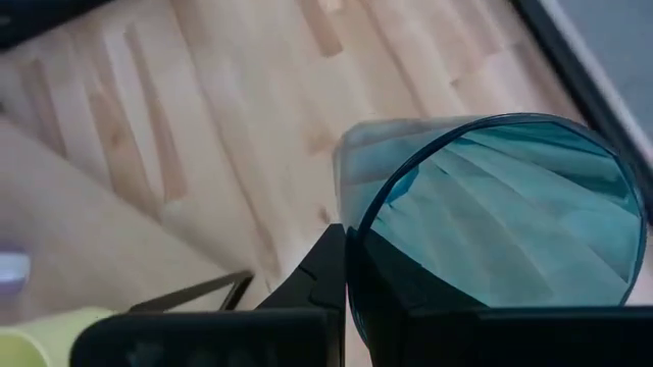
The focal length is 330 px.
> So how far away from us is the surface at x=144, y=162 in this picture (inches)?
The depth is 15.1 in.
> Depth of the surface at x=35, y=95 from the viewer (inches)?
The surface at x=35, y=95 sits about 16.5 in away.
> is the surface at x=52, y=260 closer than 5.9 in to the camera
No.
